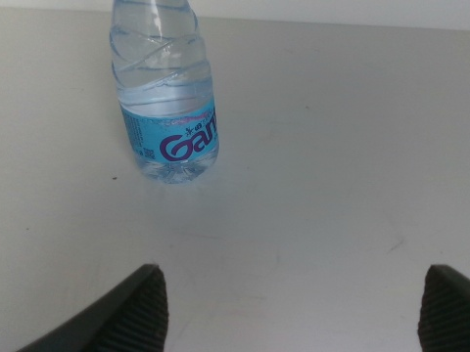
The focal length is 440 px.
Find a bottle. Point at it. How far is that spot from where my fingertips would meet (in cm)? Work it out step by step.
Where the fingertips would meet: at (297, 293), depth ≈ 11.9 cm
Bottle: at (161, 65), depth ≈ 27.5 cm
Forward = object depth - fingertip depth = 27.5 - 11.9 = 15.6 cm
Right of the fingertips ≈ -7.6 cm
Down from the fingertips ≈ -10.0 cm
Straight-line distance = sqrt(forward^2 + right^2 + down^2) = sqrt(15.6^2 + (-7.6)^2 + (-10.0)^2) = 20.0 cm
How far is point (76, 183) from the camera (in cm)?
34.2
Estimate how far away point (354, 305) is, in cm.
26.2
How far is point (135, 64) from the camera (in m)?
0.27
